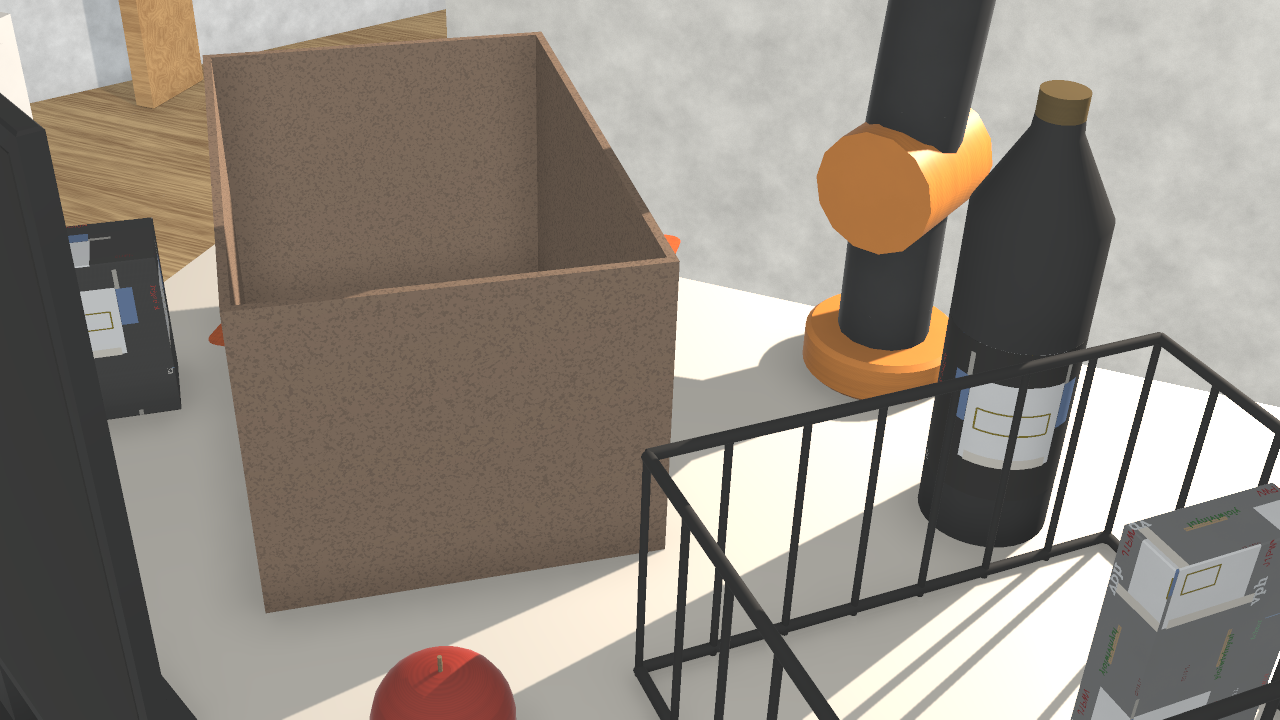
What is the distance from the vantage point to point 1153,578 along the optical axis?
690mm

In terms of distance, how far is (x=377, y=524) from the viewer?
886 mm

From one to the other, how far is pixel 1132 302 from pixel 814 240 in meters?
0.344

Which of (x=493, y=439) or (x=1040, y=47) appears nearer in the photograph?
(x=493, y=439)

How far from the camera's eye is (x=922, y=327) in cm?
111.3

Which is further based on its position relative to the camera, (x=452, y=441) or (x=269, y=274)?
(x=269, y=274)

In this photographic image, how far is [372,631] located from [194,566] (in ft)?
0.445

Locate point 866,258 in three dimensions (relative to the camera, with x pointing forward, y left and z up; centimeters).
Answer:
(107.9, -16.9, 7.6)

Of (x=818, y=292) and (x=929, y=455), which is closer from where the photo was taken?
(x=929, y=455)

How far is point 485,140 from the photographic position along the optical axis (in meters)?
1.177

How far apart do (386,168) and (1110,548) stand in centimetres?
62.5

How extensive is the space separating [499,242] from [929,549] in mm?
494

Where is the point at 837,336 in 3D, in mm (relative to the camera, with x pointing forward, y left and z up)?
(1126, -154, 18)

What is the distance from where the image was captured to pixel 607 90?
161.1 centimetres

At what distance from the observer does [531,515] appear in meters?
0.915

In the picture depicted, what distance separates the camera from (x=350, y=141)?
1146 millimetres

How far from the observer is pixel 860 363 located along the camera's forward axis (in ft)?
3.601
